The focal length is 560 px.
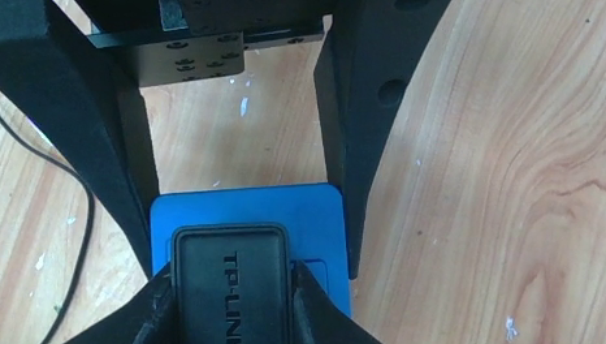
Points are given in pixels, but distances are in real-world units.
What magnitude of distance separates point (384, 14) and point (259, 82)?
147 mm

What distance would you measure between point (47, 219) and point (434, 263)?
0.606ft

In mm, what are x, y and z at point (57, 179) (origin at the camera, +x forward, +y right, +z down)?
(267, -121, 3)

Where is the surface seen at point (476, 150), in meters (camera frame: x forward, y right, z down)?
(0.251, 0.075, -0.009)

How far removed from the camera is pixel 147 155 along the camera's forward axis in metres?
0.186

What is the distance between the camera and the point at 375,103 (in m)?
0.152

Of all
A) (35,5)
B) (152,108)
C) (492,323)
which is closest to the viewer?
(35,5)

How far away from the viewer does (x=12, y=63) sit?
11.4 cm

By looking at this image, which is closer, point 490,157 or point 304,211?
point 304,211

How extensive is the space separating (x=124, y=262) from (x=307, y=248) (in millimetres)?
130

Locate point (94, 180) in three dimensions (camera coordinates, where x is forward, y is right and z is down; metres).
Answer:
(0.155, -0.059, 0.002)

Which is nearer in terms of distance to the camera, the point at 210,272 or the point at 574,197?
the point at 210,272

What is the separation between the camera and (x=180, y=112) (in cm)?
26.5

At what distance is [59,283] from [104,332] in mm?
190

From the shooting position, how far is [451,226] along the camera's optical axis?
248 millimetres

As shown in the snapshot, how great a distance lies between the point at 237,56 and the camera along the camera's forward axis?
182 millimetres

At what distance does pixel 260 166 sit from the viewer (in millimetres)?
259

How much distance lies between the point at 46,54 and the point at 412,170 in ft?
0.571

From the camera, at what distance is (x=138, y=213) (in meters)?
0.165

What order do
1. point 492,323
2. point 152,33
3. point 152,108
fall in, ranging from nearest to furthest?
point 152,33
point 492,323
point 152,108

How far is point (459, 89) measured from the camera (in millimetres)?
255

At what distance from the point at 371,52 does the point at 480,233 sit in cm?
13.9

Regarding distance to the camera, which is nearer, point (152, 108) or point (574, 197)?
point (574, 197)
